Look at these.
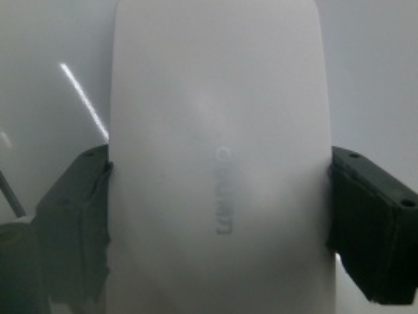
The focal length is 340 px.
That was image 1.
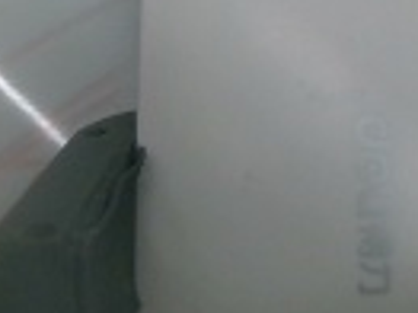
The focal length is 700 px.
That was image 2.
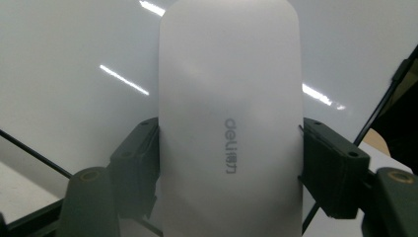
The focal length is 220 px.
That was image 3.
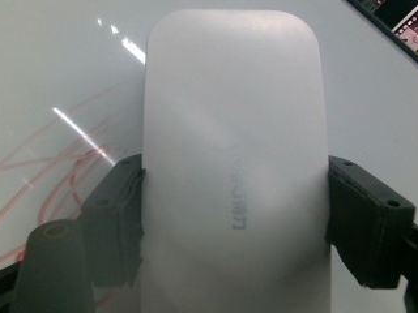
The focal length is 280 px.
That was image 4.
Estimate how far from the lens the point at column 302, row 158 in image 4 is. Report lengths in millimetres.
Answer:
89 millimetres or so.
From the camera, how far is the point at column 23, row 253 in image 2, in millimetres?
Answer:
Around 71 millimetres.
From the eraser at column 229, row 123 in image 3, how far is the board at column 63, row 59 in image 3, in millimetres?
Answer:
roughly 103 millimetres
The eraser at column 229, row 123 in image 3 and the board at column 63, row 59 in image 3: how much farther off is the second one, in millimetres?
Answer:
By about 33 millimetres.
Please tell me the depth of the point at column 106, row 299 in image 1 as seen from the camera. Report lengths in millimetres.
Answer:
Estimated at 87 millimetres.
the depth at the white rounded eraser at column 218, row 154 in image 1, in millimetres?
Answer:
Around 90 millimetres.
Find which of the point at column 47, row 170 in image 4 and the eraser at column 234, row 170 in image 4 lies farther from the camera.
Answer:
It's the point at column 47, row 170 in image 4.
